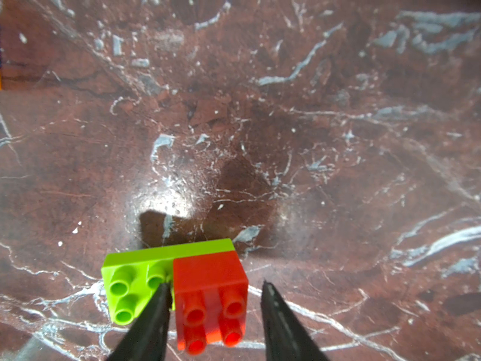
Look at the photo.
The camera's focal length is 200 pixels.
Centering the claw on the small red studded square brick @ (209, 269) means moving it 0.003m to the left and 0.012m up.
